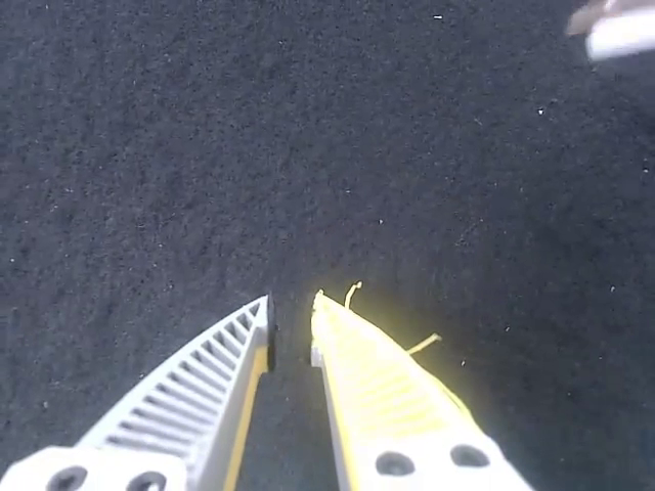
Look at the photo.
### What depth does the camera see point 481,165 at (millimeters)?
185

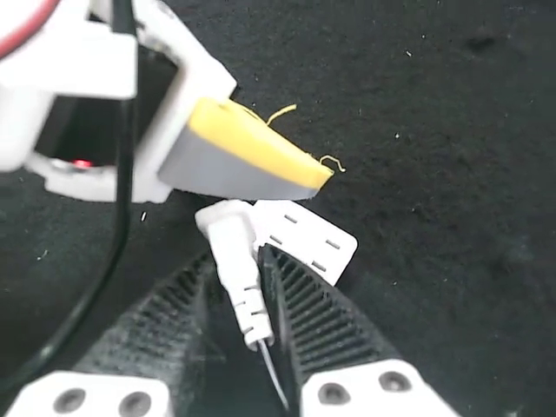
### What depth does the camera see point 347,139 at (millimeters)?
220

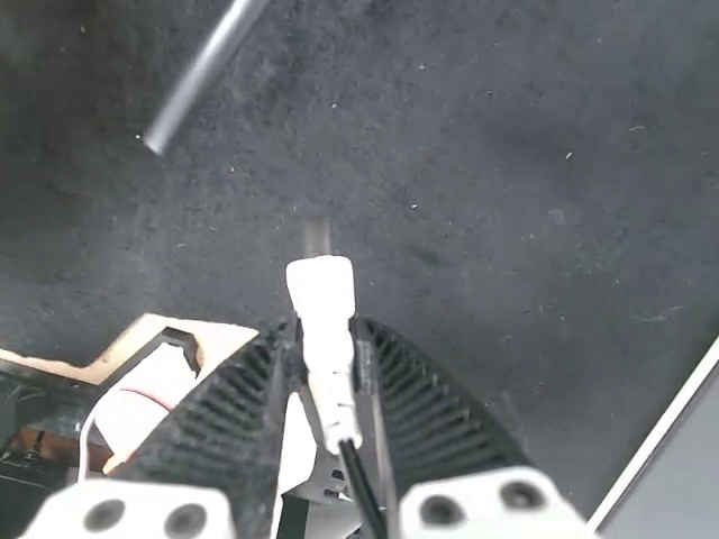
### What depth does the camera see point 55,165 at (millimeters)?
200

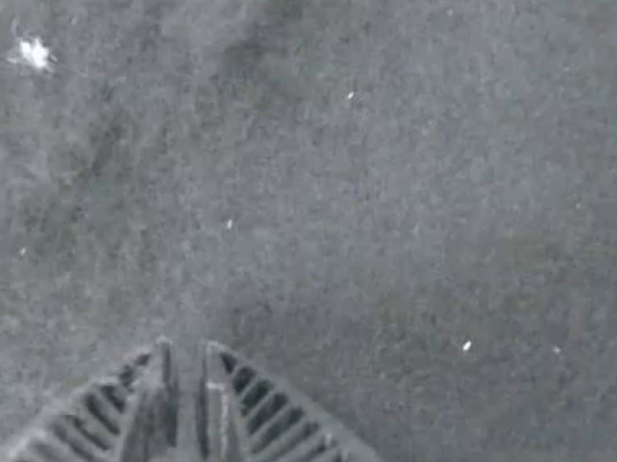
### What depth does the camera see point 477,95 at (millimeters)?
143

